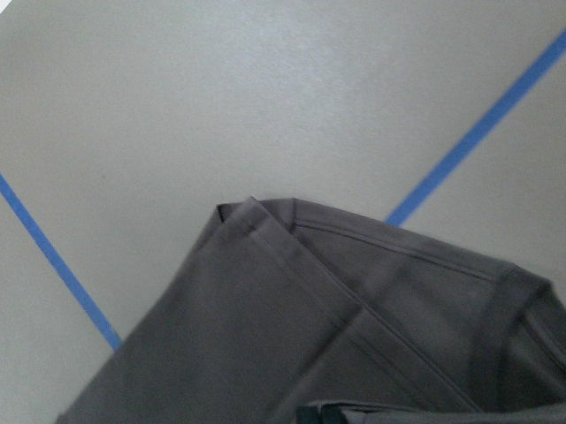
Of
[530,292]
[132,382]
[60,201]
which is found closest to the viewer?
[530,292]

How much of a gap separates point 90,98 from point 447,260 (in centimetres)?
28.7

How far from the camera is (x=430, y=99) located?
0.823 feet

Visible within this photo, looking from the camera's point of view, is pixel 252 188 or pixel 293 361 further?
pixel 252 188

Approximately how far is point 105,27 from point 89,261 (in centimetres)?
19.0

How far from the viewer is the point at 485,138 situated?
0.781 feet

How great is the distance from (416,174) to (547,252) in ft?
0.26

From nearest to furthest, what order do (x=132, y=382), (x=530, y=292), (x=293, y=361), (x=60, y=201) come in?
(x=530, y=292)
(x=293, y=361)
(x=132, y=382)
(x=60, y=201)

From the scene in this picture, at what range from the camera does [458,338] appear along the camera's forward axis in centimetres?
22.2

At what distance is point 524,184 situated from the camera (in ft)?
0.75

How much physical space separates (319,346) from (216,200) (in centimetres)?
11.5

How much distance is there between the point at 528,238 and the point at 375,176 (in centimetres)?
9.0

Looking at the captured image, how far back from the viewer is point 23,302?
30.4 cm

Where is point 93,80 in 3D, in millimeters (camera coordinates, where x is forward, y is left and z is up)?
(326, 152, 104)

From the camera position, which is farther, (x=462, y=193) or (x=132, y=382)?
(x=132, y=382)

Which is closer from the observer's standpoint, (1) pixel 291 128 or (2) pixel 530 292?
(2) pixel 530 292

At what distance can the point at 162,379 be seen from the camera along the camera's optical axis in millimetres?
263

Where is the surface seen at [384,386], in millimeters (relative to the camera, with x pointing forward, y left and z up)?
(227, -56, -98)

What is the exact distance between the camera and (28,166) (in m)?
0.33

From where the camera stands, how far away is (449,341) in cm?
22.3

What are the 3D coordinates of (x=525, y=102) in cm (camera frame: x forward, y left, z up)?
(23.6, -14.0, 6.2)

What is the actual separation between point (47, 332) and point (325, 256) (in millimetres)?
209

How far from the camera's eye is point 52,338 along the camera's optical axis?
0.29m
